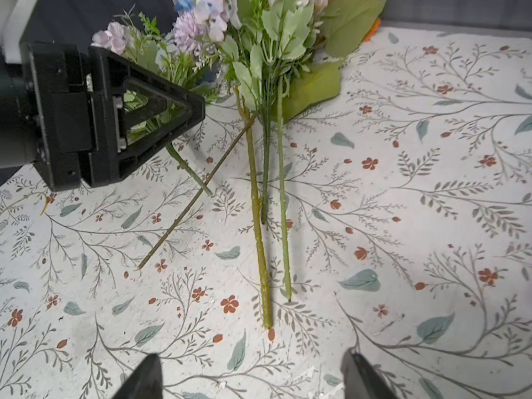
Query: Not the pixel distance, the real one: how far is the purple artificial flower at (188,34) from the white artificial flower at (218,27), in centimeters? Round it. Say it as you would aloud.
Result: eight centimetres
